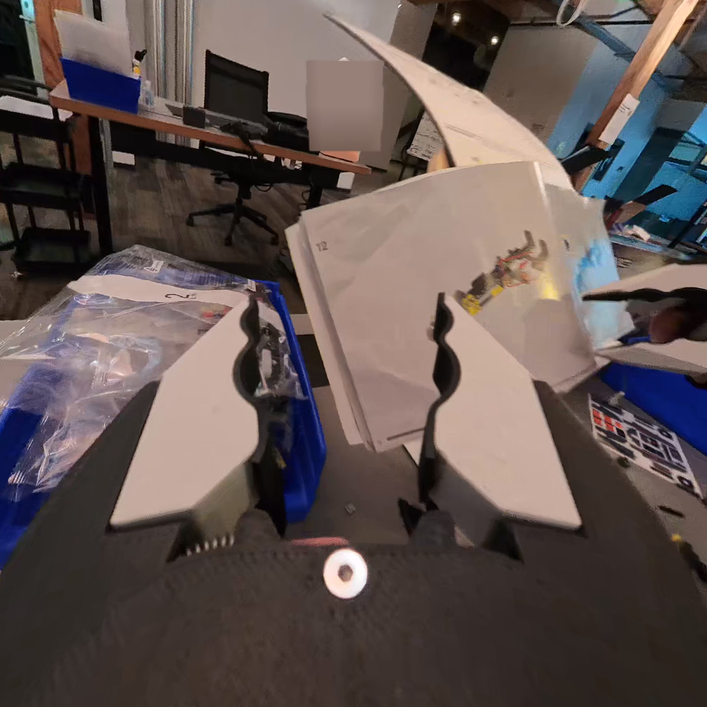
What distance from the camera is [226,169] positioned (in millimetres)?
1407

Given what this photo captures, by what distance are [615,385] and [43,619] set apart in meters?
0.88

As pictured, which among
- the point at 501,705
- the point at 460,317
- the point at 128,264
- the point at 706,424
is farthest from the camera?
the point at 706,424

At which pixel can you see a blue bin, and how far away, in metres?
(305, 434), 0.313 metres

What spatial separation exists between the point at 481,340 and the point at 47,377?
256mm

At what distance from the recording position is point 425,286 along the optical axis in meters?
0.26

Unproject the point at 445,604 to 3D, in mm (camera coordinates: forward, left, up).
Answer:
(48, -12, -33)

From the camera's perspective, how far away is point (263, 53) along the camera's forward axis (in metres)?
3.43

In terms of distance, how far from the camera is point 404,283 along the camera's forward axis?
0.859 feet

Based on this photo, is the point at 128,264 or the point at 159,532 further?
the point at 128,264

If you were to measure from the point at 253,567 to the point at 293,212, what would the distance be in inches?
149.73

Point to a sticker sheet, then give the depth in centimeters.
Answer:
(641, 443), 59.5 centimeters

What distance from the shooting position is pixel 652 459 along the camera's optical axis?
566mm

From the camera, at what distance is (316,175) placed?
5.145 ft

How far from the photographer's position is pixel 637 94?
353.5 centimetres

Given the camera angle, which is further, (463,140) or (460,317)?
(463,140)

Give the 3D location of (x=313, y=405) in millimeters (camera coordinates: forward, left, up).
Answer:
(308, 35, -44)

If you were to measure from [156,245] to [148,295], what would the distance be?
2.19 metres

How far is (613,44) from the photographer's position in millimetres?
4700
